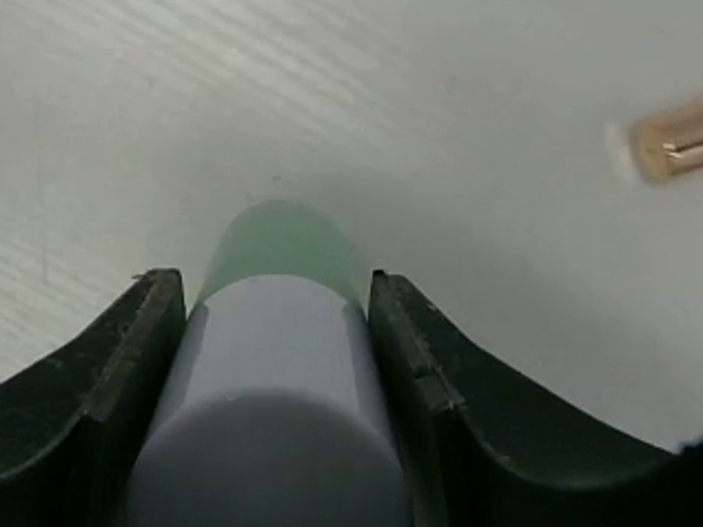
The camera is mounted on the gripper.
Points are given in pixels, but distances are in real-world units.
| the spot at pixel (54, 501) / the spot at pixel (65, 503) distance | 0.4 centimetres |
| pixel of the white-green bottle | (280, 461) |
